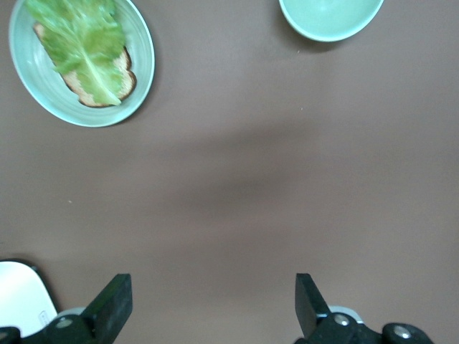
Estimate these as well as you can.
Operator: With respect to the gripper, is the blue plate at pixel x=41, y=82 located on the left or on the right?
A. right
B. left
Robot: B
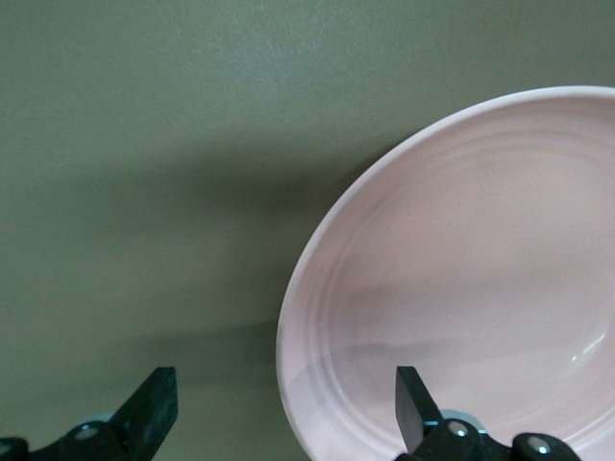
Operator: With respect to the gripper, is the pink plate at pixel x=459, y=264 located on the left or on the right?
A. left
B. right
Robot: B
